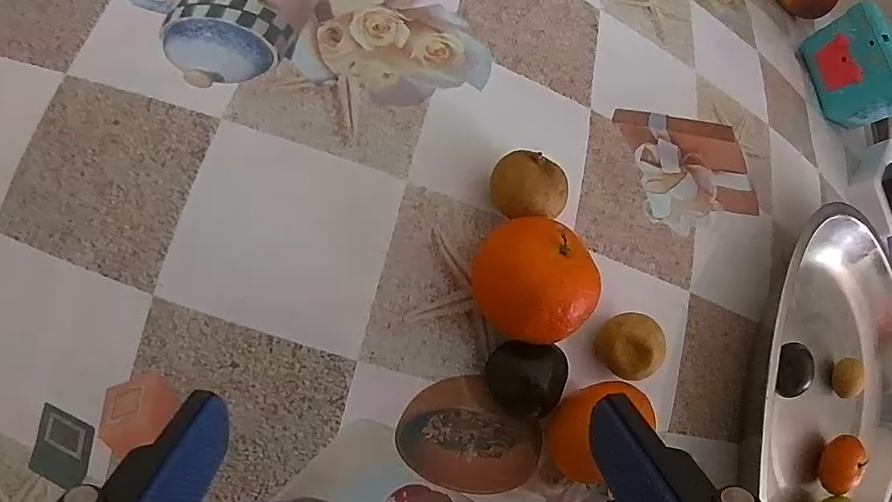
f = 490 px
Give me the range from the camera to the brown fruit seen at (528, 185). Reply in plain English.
Roughly 6.0 inches from the viewpoint.

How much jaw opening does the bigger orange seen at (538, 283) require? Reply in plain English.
My estimate is 1.5 inches.

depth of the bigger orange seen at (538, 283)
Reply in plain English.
That's 5.3 inches.

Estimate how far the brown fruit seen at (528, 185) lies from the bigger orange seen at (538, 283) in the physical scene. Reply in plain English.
My estimate is 1.4 inches.

